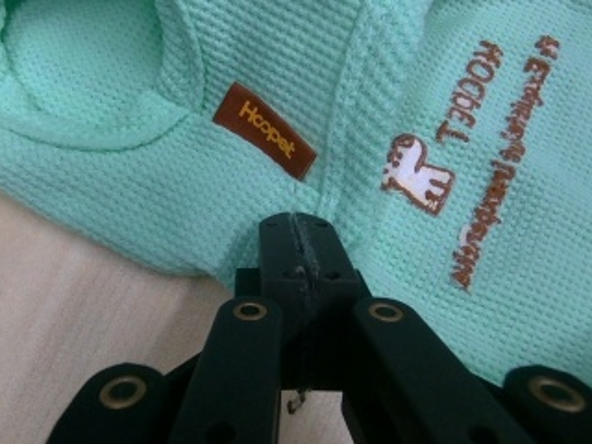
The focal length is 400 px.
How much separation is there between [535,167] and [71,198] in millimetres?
142

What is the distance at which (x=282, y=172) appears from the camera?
98 millimetres

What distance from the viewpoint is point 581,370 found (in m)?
0.11

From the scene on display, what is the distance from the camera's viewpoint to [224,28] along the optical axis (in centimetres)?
9.6

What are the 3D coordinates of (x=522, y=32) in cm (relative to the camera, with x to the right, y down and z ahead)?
(8.0, -6.7, 15.0)

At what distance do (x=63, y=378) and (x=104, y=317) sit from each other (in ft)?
0.06

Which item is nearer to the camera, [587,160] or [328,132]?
[328,132]

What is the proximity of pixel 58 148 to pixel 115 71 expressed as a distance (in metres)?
0.03

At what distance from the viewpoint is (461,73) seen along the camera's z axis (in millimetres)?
141

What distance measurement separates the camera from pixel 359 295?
78 millimetres

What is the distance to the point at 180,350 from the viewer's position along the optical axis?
4.15 inches

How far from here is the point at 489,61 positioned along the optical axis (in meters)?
0.14

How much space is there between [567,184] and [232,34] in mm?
114

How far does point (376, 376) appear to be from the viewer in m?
0.06

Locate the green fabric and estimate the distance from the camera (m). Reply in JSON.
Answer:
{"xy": [95, 185], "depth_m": 0.090}

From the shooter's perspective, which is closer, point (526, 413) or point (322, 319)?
point (526, 413)

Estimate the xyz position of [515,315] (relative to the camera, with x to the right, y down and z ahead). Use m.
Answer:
(0.063, 0.027, 0.122)

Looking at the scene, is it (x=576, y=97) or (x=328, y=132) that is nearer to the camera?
(x=328, y=132)
